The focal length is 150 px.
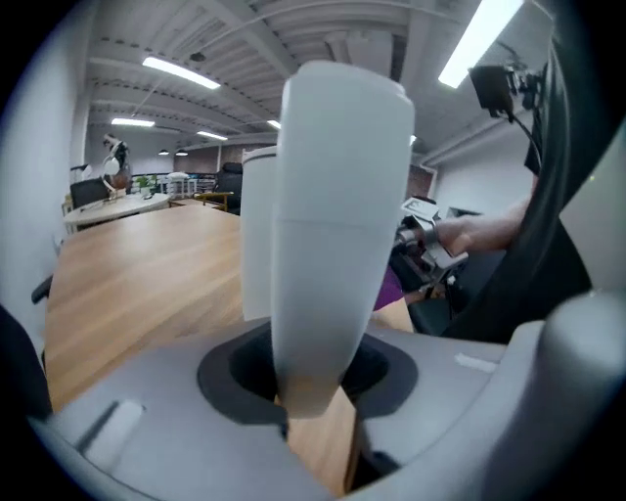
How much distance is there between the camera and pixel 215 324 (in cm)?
21.5

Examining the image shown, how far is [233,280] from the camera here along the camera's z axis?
0.329 metres

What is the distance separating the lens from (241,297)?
28.6 cm

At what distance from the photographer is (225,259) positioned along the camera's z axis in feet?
1.312

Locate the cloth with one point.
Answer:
[388, 289]

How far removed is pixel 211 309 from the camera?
23.9 cm

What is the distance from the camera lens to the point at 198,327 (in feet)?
0.650

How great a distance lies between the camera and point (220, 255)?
41.4cm

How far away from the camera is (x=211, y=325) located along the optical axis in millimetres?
211
